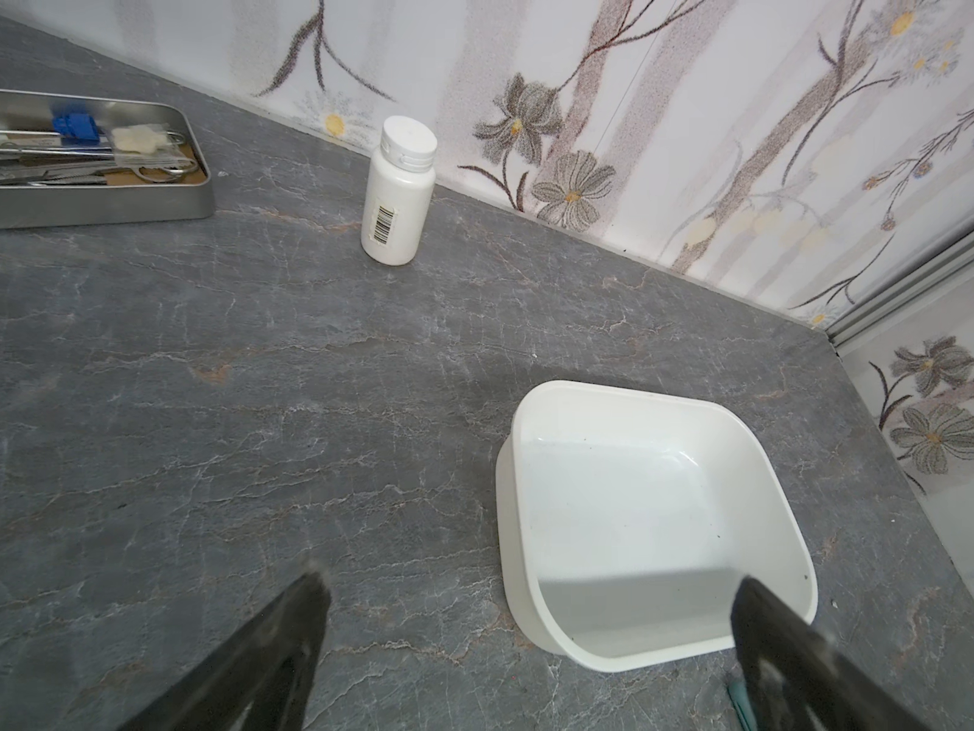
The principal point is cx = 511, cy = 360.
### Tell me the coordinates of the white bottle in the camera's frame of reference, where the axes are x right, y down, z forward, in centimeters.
[-9.2, -13.2, 31.0]

